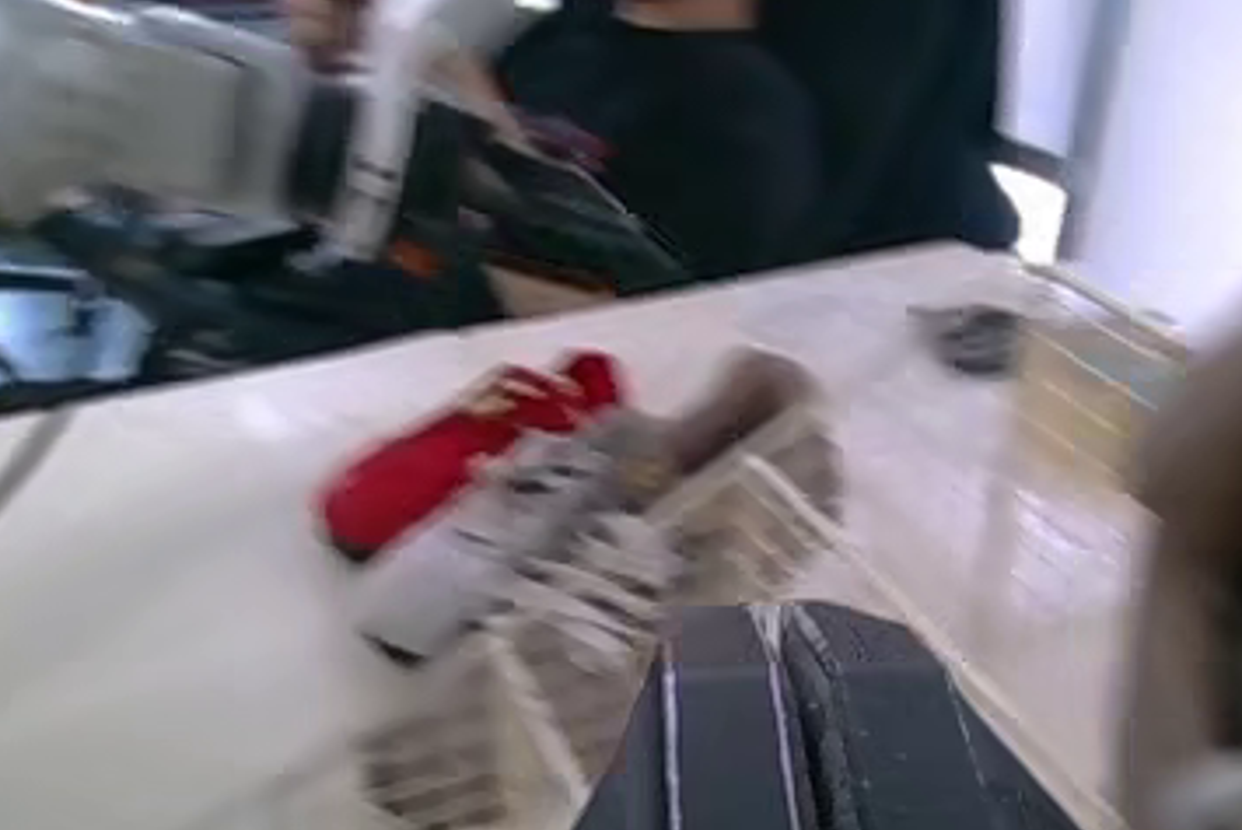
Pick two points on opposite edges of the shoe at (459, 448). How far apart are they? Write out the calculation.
True size ≈ 15.9 cm
Edges: (326, 530), (610, 357)
Size in pixels = √((610 − 326)² + (530 − 357)²) = 333 px
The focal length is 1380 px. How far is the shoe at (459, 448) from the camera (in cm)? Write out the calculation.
Distance = focal length × true size / size in pixels = 1380 × 15.9 / 333 = 65.9 cm
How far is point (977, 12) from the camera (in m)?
1.128
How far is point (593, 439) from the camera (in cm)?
62.1
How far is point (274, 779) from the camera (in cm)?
50.6
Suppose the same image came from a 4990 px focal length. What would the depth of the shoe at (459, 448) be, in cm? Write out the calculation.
Distance = focal length × true size / size in pixels = 4990 × 15.9 / 333 = 238.3 cm
